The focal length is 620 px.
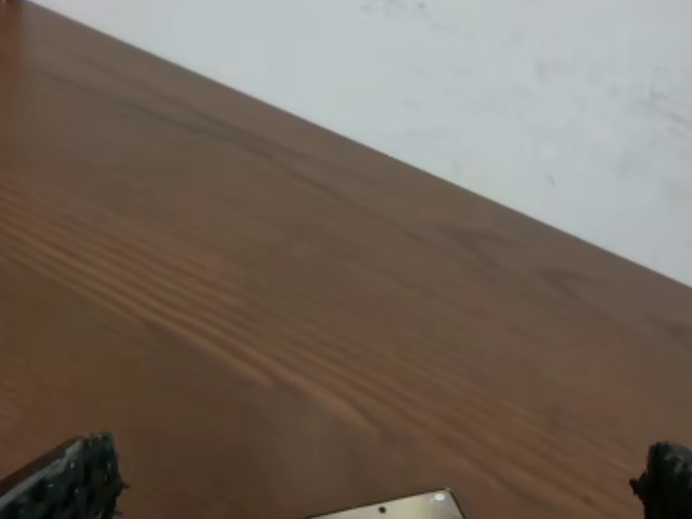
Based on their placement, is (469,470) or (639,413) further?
(639,413)

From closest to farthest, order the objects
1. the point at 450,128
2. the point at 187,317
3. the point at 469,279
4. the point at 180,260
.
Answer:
the point at 187,317 < the point at 180,260 < the point at 469,279 < the point at 450,128

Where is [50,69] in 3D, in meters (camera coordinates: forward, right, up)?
(0.550, -0.253, 0.163)

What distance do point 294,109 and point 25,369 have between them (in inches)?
15.98

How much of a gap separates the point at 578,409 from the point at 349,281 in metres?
0.171

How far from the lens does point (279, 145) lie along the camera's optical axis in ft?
1.859

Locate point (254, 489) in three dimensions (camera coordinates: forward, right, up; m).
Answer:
(0.275, -0.039, -0.100)

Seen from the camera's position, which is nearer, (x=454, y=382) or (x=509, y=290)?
(x=454, y=382)

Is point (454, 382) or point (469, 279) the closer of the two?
point (454, 382)

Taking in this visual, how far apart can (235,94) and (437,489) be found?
1.531 feet

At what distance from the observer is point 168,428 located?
0.946 ft

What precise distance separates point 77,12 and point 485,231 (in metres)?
0.473

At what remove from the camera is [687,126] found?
529 millimetres

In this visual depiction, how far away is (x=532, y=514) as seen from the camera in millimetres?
306

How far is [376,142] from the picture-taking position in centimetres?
62.2

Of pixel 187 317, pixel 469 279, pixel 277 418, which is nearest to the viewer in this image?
pixel 277 418

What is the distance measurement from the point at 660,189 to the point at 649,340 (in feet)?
0.531

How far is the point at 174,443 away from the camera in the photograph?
28.2 centimetres

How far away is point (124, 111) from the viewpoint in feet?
1.730

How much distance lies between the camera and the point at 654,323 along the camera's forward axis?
1.663 feet

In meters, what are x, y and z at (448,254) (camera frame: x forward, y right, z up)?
(0.499, 0.084, 0.004)

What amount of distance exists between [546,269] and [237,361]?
30.5 cm

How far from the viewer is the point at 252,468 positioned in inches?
11.16
